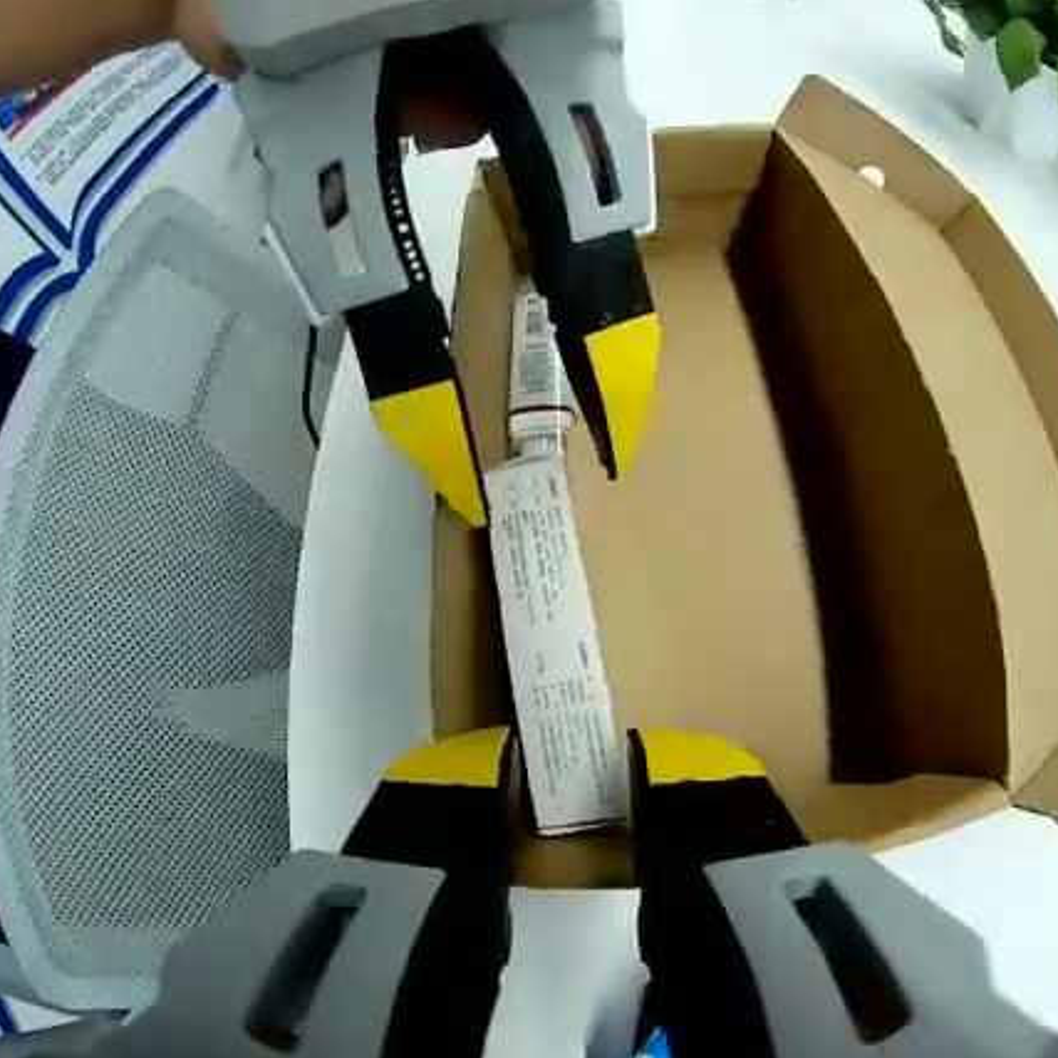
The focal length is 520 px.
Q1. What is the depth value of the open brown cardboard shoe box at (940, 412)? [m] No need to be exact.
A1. roughly 0.13m

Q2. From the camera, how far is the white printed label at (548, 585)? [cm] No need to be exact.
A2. roughly 15cm

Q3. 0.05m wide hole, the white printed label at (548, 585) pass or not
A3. yep

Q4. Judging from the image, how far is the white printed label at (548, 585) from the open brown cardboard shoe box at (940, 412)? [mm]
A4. roughly 133mm

